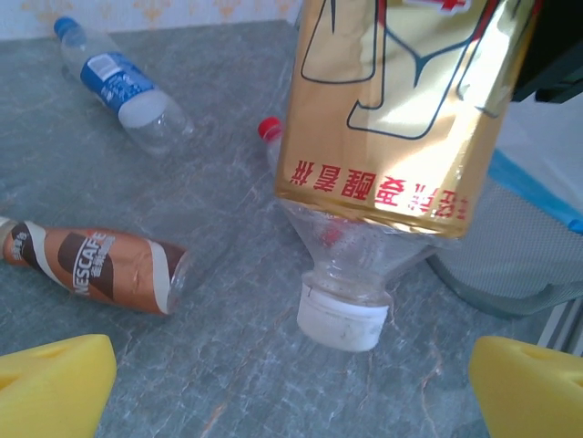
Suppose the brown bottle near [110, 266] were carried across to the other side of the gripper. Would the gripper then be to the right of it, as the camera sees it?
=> No
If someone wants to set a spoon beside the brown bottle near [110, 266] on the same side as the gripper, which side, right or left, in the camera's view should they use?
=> Right
